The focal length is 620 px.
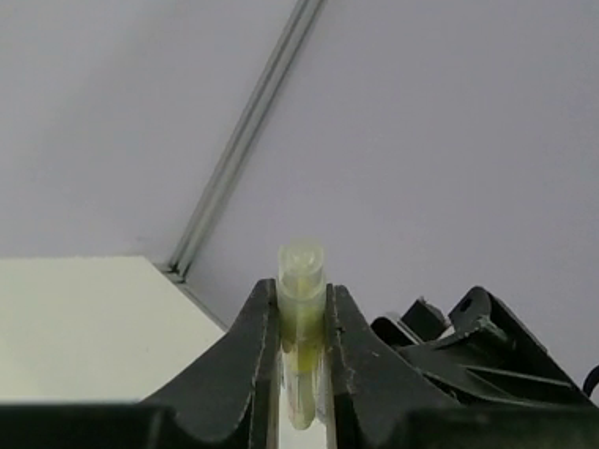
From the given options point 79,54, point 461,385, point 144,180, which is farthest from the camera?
point 144,180

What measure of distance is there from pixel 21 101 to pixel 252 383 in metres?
0.719

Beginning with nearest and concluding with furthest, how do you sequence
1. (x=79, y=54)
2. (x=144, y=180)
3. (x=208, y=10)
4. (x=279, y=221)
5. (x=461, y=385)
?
(x=461, y=385)
(x=79, y=54)
(x=208, y=10)
(x=144, y=180)
(x=279, y=221)

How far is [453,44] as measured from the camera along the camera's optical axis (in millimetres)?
851

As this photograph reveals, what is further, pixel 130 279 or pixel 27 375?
pixel 130 279

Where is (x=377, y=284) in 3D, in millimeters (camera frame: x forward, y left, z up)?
(905, -115, -88)

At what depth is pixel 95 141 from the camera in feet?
2.703

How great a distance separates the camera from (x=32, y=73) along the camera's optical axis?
704 mm

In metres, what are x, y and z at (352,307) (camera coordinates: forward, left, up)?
(0.129, -0.011, -0.018)

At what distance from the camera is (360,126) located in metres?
0.925

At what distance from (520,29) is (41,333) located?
71.3 centimetres

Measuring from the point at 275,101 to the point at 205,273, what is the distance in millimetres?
320

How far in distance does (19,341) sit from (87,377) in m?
0.085

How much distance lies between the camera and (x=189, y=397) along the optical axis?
0.271ft

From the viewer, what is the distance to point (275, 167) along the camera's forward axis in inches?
39.62

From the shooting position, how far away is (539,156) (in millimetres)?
787

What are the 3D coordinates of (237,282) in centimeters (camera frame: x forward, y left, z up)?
(104.1, 10.4, -9.8)

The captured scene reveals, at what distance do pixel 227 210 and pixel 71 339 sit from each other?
387 mm

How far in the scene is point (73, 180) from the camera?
833mm

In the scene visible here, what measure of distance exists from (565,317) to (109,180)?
64.3 centimetres

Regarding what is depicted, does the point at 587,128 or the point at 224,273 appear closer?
the point at 587,128

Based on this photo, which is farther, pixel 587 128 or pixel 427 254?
pixel 427 254

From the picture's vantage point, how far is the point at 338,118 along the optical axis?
94.5 cm
